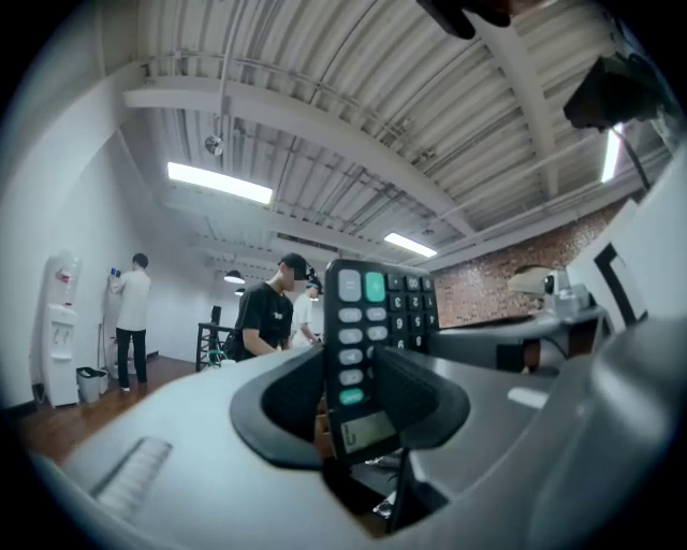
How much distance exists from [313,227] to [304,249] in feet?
2.02

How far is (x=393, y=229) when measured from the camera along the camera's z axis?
10.335 feet

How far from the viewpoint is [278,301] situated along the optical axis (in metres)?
0.97

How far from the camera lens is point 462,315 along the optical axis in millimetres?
2908

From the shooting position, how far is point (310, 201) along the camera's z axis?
2.44 m

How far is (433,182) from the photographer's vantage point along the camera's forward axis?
190.0cm

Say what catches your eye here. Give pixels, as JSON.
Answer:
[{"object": "calculator", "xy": [370, 344]}]

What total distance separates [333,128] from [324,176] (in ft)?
2.79

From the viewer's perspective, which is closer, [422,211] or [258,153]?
[258,153]

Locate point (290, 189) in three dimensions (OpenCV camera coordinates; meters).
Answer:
(-0.833, -1.231, 2.183)

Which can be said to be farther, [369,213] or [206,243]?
[206,243]

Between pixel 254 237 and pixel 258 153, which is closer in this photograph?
pixel 258 153

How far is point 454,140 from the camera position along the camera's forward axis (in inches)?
51.10

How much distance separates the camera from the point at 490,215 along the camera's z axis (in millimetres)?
2383

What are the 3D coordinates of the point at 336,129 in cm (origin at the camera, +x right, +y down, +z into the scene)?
(-8.6, -128.3, 116.8)

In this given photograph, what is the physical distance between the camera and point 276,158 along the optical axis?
1655mm

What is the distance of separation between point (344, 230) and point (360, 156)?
1.96 meters

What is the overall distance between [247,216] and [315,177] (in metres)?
1.38
